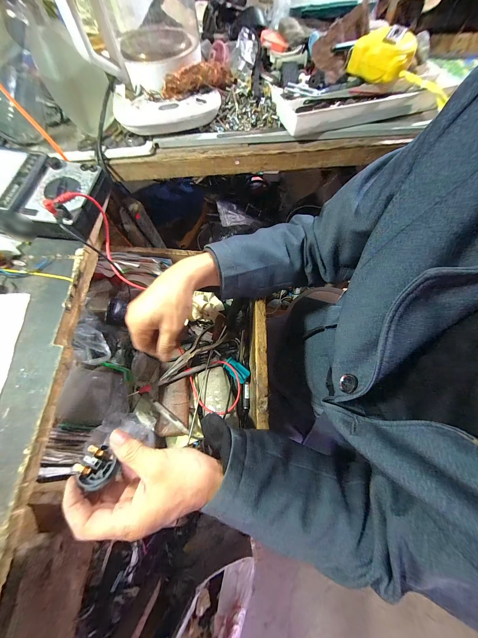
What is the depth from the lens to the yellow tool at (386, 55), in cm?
32.0
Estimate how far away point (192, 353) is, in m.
0.41
